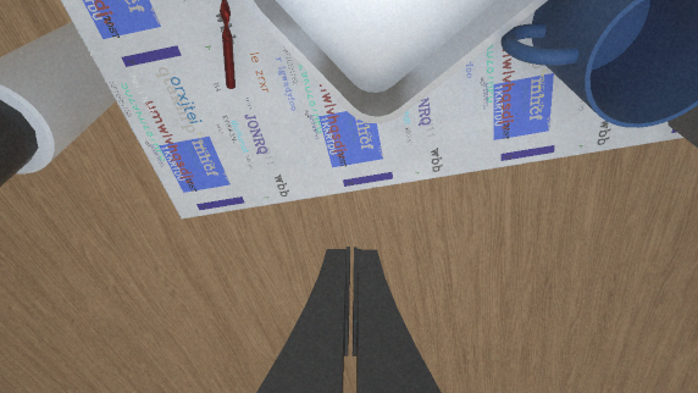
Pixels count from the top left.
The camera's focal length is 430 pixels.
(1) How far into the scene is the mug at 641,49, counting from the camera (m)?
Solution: Approximately 0.328 m
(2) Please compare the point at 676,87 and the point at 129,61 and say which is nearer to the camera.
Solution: The point at 676,87
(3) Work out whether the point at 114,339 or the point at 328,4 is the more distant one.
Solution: The point at 114,339
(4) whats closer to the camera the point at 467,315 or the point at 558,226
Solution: The point at 558,226
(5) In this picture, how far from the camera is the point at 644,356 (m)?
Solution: Approximately 2.158 m
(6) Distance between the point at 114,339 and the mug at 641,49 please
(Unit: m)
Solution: Approximately 2.363 m
